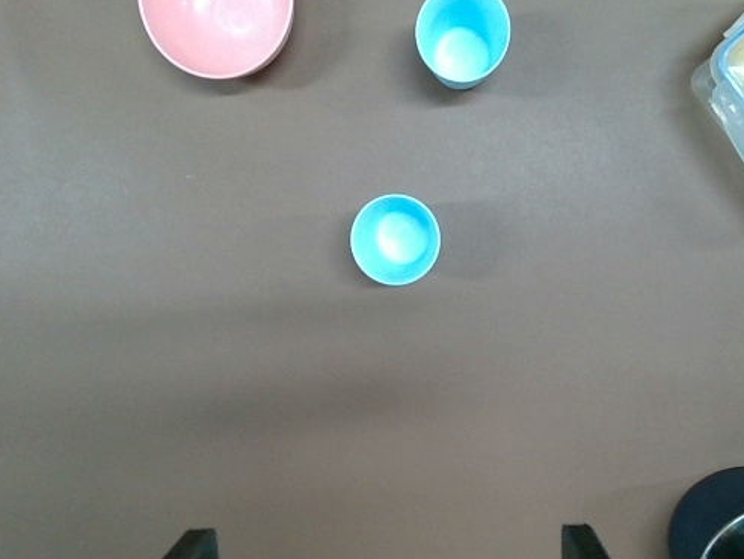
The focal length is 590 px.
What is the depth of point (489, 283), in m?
0.59
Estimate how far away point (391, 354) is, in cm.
60.2
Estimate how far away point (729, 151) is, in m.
0.55
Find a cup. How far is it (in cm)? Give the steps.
Pixel: (462, 32)
Edges: (426, 62), (500, 0)
Size in pixels = sqrt((500 - 426)^2 + (62 - 0)^2) = 97 px
Real size ≈ 8.2 cm
Distance = focal length * real size / size in pixels = 590 * 8.2 / 97 = 49.9 cm
